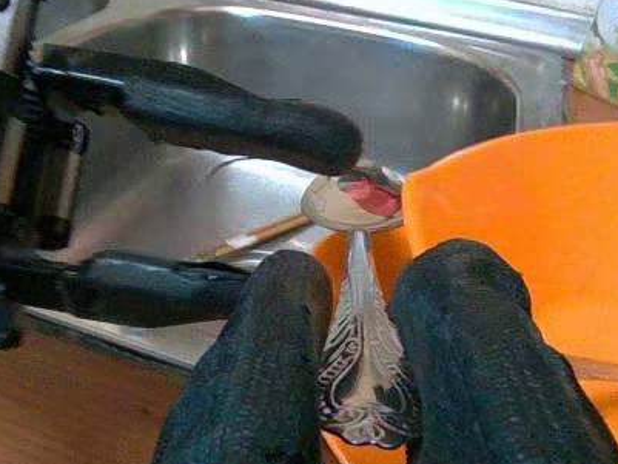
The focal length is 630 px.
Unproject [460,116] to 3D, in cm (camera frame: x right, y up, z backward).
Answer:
(13.0, 9.9, -52.8)

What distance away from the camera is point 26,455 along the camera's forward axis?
0.656 ft

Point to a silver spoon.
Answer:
(353,310)

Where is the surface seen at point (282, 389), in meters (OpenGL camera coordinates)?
(-0.003, -0.017, -0.067)

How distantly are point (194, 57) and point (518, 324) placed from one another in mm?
559

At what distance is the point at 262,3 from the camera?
0.588 meters

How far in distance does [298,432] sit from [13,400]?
18.6 centimetres

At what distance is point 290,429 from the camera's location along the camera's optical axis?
2.48 inches

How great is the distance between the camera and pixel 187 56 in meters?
0.586

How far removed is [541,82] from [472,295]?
17.57 inches

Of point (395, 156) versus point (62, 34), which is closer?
point (62, 34)

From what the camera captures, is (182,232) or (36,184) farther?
(182,232)

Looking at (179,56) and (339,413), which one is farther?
(179,56)

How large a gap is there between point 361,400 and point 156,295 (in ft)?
0.284

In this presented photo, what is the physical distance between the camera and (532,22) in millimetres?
558

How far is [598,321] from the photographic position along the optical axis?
0.250 m

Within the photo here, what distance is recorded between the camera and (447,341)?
0.076 m

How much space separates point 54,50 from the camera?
15.7cm
